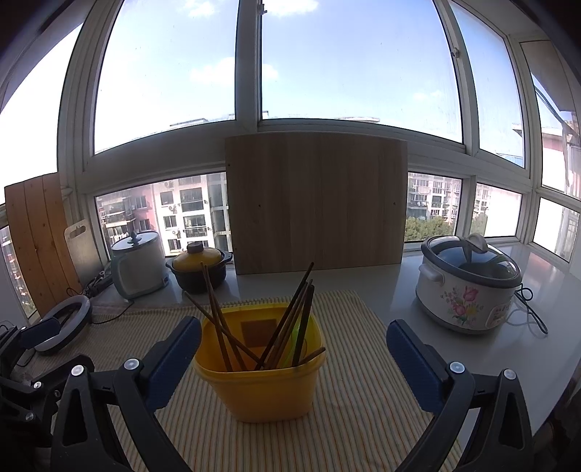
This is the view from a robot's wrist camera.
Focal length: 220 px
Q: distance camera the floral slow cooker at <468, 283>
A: 0.318 m.
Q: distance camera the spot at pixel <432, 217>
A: 0.803 m.
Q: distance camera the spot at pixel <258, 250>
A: 0.657 m.
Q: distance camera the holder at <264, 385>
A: 0.193 m.
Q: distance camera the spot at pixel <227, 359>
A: 0.251 m.
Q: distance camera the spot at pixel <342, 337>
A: 0.412 m.
